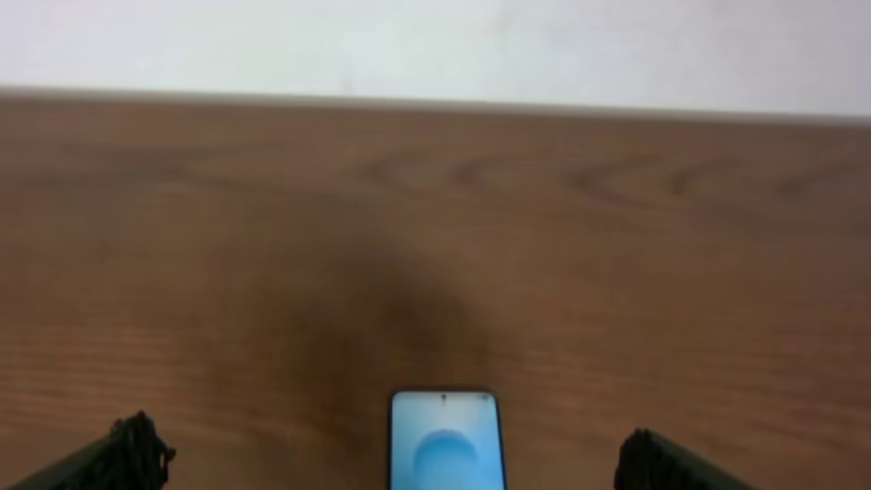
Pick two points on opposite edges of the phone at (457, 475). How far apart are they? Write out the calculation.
Real size ~ 7.3 cm
Edge pixels: (391, 475), (504, 475)
Size in the image = 504 - 391 = 113 px
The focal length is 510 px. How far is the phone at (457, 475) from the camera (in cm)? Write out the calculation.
Depth = focal length * real size / size in the image = 510 * 7.3 / 113 = 32.9 cm
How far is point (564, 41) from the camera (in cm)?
46.7
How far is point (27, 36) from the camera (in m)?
0.470
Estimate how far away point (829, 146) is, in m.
0.509
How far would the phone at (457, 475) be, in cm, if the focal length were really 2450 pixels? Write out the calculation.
Depth = focal length * real size / size in the image = 2450 * 7.3 / 113 = 158.3 cm
